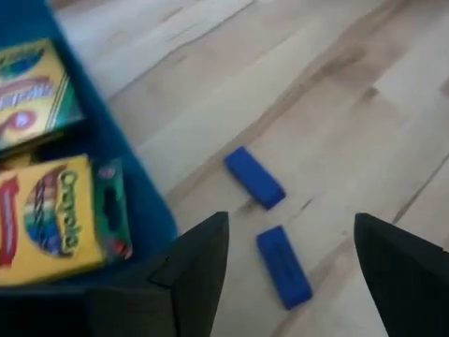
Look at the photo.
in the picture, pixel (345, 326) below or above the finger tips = below
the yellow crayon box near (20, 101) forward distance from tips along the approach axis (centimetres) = 11.4
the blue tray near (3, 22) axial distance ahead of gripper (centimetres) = 16.4
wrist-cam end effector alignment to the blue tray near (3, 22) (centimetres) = 21.6 left, then 8.4 up
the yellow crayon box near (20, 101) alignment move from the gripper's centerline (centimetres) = 18.0 left, then 3.0 up
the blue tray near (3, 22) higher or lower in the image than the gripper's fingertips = higher
